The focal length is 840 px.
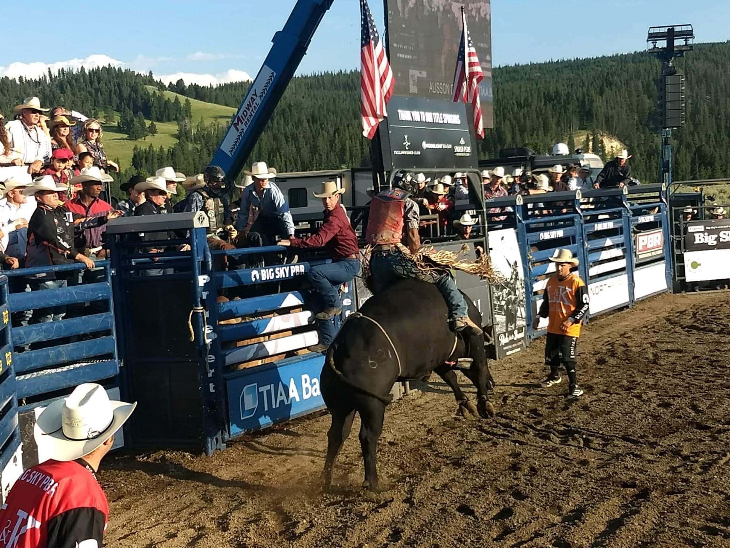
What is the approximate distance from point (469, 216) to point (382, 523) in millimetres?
6920

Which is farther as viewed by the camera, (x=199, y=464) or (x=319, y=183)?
(x=319, y=183)

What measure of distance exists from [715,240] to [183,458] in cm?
1403

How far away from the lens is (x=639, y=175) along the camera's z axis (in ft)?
249

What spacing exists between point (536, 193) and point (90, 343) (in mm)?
10964

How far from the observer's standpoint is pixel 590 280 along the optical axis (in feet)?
47.3

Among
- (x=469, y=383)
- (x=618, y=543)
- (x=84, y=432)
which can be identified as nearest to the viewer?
(x=84, y=432)

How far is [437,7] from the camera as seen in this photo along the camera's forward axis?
1668 centimetres

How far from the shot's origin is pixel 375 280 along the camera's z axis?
7.87m

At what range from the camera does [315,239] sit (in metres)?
8.60

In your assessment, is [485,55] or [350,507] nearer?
[350,507]

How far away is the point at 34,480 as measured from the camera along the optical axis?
305cm

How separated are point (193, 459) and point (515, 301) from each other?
242 inches

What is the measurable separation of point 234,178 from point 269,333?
6683mm

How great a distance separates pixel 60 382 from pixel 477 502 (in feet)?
12.0

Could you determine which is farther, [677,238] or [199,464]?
[677,238]

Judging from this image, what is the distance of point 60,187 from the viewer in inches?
310

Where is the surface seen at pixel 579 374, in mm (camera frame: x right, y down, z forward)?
(2672, 1248, 10502)

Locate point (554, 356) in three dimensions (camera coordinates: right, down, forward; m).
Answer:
(2.19, 0.95, 9.75)

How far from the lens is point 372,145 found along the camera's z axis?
44.6 ft

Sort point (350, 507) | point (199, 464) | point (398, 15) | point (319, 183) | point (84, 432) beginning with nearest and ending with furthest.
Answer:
point (84, 432) < point (350, 507) < point (199, 464) < point (398, 15) < point (319, 183)

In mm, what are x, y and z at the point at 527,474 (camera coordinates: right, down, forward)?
(1285, 1578, 6639)

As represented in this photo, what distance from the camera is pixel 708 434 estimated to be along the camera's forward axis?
7505 millimetres
